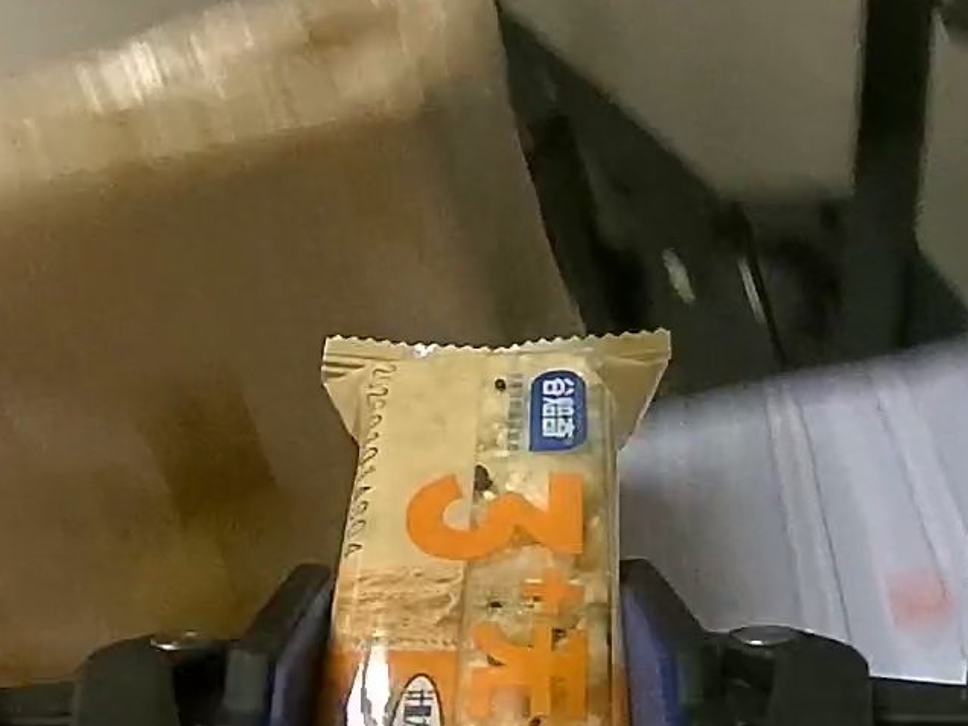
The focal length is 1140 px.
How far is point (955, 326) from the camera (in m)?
1.07
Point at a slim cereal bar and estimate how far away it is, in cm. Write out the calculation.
Location: (489, 624)
Edge pixels: (333, 601), (619, 624)
Size in the image = sqrt((619 - 333)**2 + (624 - 601)**2) = 287 px
True size ~ 3.1 cm
Depth = focal length * true size / size in the image = 1140 * 3.1 / 287 = 12.3 cm
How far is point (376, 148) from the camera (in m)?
0.24
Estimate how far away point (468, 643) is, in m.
0.12
